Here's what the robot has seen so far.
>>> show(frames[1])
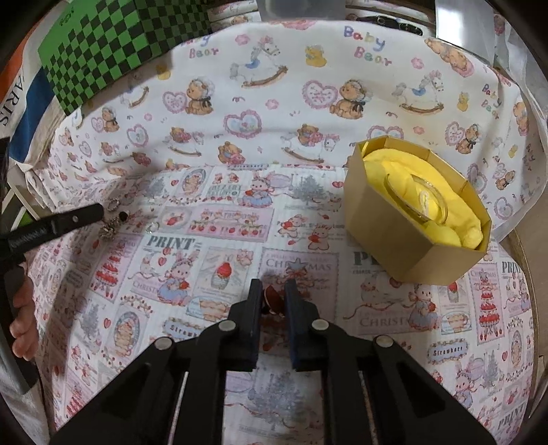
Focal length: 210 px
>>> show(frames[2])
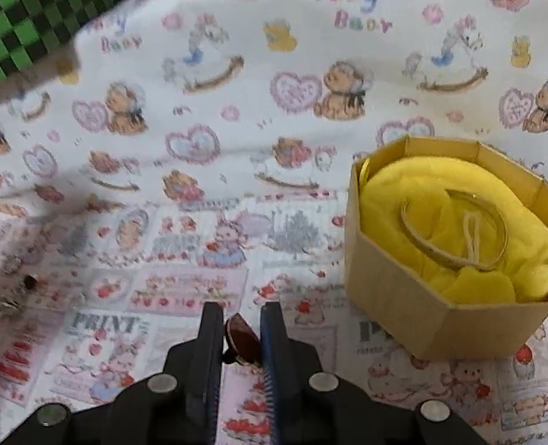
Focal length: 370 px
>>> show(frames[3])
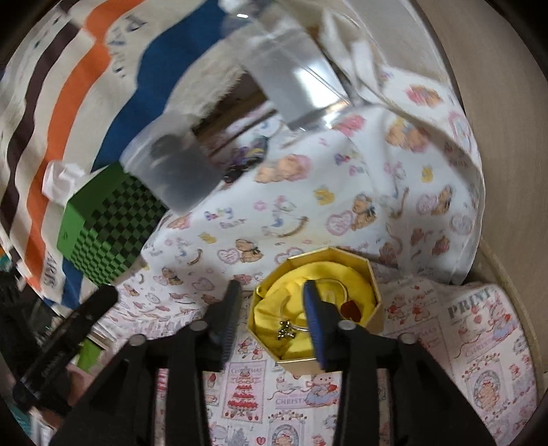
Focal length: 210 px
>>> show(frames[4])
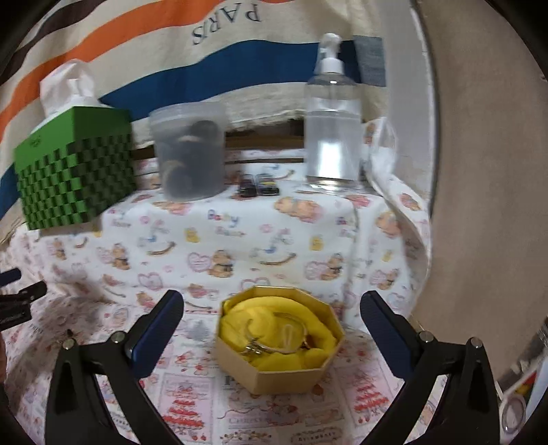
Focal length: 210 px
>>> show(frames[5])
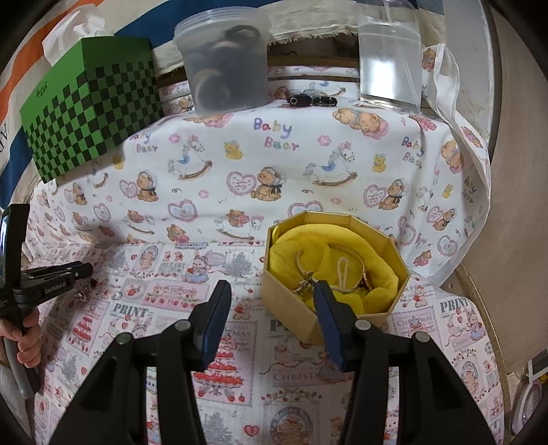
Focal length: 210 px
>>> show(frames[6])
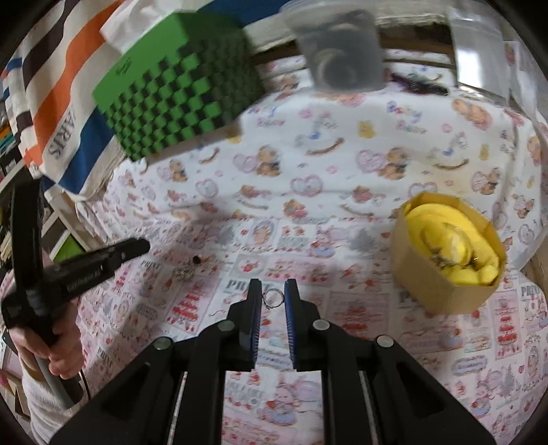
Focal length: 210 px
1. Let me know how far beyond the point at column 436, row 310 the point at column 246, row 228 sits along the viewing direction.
15.8 cm.
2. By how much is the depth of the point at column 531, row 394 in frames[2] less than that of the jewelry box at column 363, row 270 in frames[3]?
6.0 cm.
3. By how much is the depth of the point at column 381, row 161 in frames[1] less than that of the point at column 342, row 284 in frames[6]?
4.0 cm.
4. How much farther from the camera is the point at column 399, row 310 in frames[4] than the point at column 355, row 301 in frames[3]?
9.1 cm.
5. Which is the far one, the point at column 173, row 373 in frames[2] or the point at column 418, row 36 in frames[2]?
The point at column 418, row 36 in frames[2].
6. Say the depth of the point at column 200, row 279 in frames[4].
22.9 cm.
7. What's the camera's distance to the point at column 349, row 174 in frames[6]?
19.7 cm.
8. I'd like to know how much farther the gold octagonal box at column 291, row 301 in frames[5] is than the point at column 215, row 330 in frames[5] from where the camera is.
4.9 cm.
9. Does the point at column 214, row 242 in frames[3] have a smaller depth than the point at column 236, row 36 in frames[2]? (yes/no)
No.
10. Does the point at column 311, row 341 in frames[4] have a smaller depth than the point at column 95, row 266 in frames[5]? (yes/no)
Yes.
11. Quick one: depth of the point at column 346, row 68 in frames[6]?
13.5 cm.
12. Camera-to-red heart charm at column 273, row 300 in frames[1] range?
11.6 cm.
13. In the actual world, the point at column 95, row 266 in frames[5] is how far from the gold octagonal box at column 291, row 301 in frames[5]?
28.0 cm.
